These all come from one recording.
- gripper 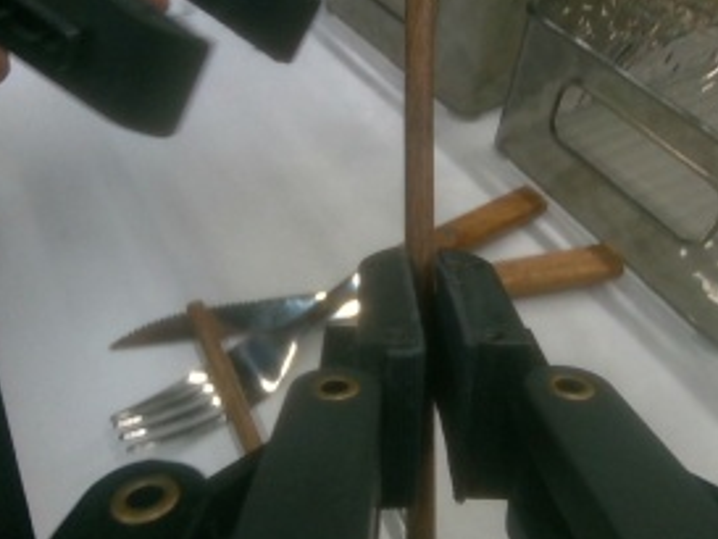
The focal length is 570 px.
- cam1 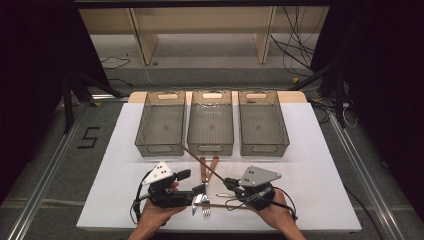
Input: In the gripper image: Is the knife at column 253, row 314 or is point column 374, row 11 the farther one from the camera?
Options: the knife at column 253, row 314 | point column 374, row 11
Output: point column 374, row 11
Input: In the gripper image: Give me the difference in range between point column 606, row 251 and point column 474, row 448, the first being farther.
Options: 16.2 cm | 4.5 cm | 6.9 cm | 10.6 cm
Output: 16.2 cm
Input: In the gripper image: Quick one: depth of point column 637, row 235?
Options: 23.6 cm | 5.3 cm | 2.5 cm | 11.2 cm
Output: 23.6 cm
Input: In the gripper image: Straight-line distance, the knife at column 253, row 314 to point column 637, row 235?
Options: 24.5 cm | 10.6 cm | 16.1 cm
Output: 16.1 cm
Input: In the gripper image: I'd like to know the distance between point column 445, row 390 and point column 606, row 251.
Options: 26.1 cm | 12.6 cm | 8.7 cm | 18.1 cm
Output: 18.1 cm
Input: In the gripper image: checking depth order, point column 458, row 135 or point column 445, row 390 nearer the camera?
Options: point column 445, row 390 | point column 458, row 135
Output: point column 445, row 390
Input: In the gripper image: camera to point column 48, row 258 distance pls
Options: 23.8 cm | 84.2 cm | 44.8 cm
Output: 23.8 cm
